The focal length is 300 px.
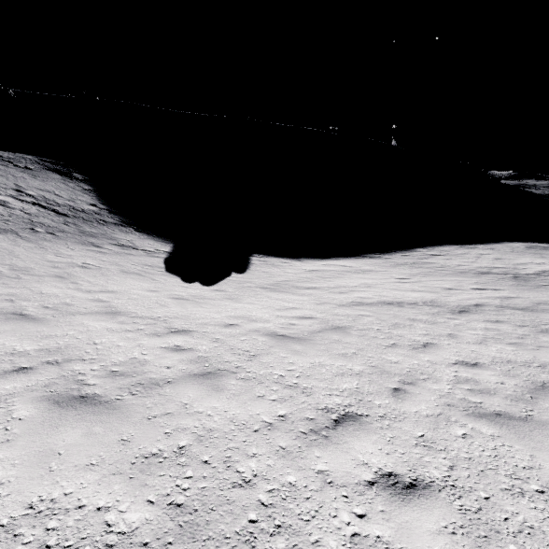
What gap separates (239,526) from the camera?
2.42m

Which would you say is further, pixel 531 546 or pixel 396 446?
pixel 396 446

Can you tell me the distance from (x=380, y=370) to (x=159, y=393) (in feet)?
12.7

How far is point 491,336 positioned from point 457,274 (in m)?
10.0

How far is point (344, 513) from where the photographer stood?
8.55 ft

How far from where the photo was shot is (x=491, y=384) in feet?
17.4

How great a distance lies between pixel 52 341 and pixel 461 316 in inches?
435

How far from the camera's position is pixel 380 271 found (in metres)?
18.0

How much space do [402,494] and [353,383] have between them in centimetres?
214

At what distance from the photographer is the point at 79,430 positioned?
130 inches

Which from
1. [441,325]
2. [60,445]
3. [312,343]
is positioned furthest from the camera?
[441,325]

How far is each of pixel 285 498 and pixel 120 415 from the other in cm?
221

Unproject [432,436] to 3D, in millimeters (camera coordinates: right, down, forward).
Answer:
(1994, 2051, 3757)

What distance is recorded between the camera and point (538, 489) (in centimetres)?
301

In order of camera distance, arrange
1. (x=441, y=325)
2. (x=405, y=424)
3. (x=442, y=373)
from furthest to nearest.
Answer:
(x=441, y=325), (x=442, y=373), (x=405, y=424)

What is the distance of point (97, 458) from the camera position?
116 inches

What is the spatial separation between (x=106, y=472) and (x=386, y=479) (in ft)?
9.03

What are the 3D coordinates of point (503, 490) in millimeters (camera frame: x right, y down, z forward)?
(2287, 2164, 2974)

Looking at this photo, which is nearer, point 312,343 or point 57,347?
point 57,347

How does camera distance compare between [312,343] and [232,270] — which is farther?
[232,270]

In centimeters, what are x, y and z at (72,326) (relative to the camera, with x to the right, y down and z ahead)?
(-435, 113, 635)

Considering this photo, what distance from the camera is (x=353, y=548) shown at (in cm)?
231

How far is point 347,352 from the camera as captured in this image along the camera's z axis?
6328 mm
